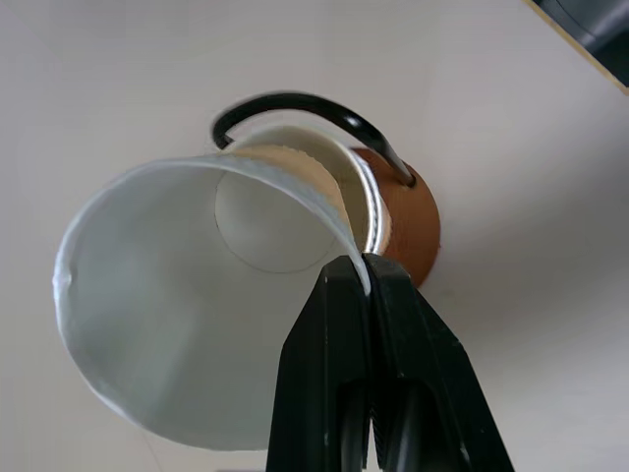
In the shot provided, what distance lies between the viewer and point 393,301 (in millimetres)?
70

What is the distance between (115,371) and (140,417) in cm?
1.2

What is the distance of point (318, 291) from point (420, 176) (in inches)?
7.29

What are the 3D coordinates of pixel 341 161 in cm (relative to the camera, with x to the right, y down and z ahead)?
(1.2, -3.5, 18.0)

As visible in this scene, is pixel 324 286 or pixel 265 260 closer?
pixel 324 286

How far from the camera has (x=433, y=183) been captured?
245 millimetres

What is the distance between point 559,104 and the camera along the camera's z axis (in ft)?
0.738

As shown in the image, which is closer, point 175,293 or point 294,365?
point 294,365

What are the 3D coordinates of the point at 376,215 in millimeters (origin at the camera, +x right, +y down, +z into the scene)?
(29, -10, 180)

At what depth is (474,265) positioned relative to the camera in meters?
0.238

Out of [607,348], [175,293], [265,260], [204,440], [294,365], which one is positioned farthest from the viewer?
[607,348]

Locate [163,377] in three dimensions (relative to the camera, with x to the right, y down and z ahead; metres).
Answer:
(-0.039, 0.037, 0.099)

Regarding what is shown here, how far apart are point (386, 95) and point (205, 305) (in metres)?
0.186

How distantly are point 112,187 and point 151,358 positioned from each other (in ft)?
0.162

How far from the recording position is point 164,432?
0.090 metres

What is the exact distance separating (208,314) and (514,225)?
0.188 metres

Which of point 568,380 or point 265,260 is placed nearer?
point 265,260

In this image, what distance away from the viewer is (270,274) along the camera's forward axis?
167 millimetres

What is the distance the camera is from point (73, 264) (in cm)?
7.7

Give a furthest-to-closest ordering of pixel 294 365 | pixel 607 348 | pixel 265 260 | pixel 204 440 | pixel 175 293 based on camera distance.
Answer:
pixel 607 348, pixel 265 260, pixel 175 293, pixel 204 440, pixel 294 365

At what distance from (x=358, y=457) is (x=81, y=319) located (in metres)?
0.065

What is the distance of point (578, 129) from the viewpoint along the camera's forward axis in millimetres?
222

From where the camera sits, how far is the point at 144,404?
0.297 ft
